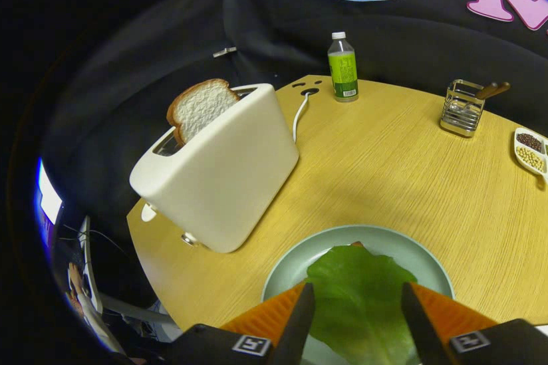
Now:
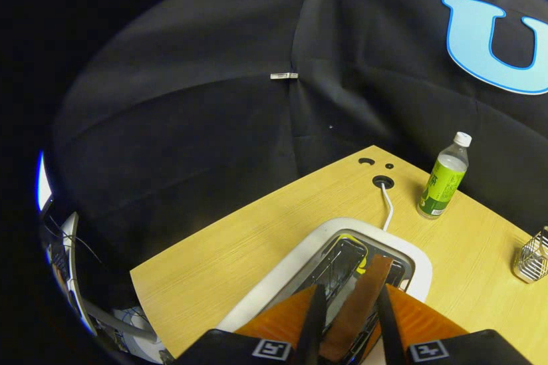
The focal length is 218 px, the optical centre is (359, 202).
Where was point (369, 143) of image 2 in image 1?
[304, 74]
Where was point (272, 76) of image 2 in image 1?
[214, 55]
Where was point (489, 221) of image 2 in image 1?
[415, 98]
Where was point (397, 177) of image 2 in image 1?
[322, 86]
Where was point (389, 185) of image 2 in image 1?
[313, 92]
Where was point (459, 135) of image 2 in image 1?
[335, 34]
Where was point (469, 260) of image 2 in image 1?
[384, 122]
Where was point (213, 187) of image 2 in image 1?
hidden
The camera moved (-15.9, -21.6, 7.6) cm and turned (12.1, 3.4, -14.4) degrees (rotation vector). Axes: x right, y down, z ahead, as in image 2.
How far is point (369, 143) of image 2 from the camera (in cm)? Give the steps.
In image 1: (304, 74)
Lens distortion: too large to triangulate
Depth ≈ 74.1 cm
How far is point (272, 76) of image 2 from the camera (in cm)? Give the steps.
In image 1: (214, 55)
Lens distortion: too large to triangulate
Depth ≈ 57.1 cm
